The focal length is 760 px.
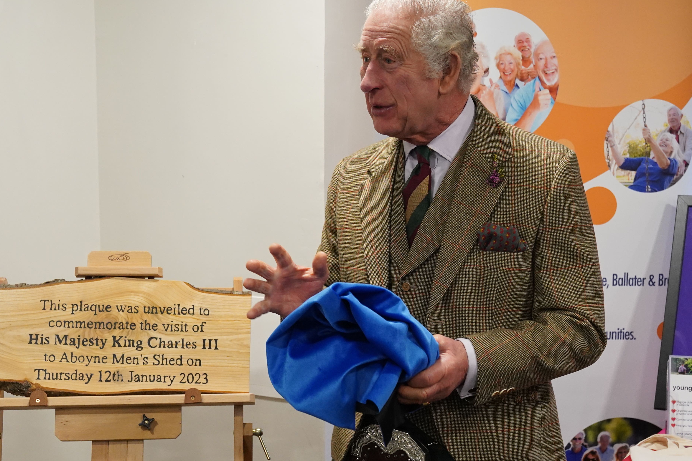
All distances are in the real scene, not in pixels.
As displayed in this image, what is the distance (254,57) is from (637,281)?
1485mm

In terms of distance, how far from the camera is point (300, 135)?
8.34 feet

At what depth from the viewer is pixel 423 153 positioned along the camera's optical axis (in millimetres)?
1601

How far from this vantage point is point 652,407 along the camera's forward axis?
249 cm

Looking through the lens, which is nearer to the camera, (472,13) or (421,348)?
(421,348)

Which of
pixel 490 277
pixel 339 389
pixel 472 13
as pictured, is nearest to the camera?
pixel 339 389

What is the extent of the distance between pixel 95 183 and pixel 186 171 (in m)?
0.41

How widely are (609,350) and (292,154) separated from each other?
48.9 inches

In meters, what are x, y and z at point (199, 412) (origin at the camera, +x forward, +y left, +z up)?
(2.76, 0.53, -0.66)

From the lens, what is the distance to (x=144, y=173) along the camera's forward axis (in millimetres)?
2829

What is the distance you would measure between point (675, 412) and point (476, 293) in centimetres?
86

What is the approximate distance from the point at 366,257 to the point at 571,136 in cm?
122

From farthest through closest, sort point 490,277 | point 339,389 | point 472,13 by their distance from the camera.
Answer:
point 472,13, point 490,277, point 339,389

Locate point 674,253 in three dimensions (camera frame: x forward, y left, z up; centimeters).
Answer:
(230, -100, -7)

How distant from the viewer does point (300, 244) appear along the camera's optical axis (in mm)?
2558

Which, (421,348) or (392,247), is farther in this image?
(392,247)

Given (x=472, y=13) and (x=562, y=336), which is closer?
(x=562, y=336)

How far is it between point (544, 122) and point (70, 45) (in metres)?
1.72

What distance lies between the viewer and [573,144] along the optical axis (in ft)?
8.26

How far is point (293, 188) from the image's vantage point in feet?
8.42

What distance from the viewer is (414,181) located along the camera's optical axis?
1600 mm

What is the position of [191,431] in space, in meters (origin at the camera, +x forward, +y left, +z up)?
(2.77, 0.56, -0.73)

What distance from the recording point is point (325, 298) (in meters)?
1.24
